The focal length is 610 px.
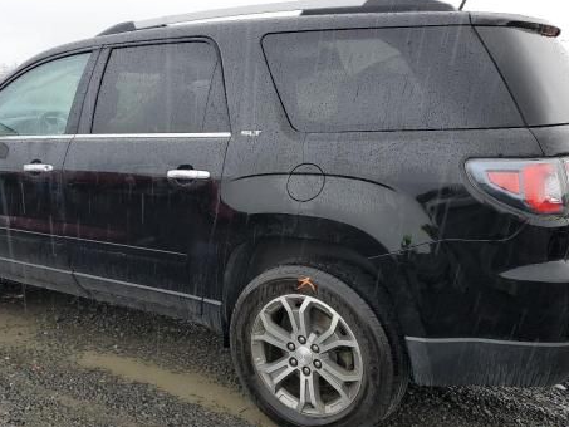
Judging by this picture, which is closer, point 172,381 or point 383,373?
point 383,373

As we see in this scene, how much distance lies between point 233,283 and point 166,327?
130 cm

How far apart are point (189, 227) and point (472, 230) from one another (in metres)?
1.33

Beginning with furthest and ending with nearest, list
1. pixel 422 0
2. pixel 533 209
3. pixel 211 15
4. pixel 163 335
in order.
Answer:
pixel 163 335
pixel 211 15
pixel 422 0
pixel 533 209

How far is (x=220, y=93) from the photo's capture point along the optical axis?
2964 mm

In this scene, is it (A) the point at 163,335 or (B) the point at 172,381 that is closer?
(B) the point at 172,381

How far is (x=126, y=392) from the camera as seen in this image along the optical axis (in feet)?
10.2

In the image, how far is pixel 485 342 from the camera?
7.82ft

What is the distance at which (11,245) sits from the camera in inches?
147

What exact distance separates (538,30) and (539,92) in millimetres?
359

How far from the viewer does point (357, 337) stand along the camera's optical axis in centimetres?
254

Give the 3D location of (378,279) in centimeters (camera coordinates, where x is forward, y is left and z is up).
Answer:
(252, -38, -27)

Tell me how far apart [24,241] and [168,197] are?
123cm

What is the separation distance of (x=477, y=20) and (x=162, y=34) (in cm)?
161

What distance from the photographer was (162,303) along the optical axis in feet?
10.4

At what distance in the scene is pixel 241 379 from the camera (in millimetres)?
2905

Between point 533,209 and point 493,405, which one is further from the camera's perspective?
point 493,405

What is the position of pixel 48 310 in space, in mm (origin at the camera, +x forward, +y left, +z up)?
(4267, 1672, -690)

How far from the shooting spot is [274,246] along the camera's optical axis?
9.16 ft

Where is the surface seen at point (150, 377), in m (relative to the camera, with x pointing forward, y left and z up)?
(3.30, 0.73, -0.89)

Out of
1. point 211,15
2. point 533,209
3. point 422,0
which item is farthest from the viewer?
point 211,15

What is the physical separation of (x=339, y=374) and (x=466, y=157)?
105cm

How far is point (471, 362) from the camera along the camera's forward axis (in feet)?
7.96
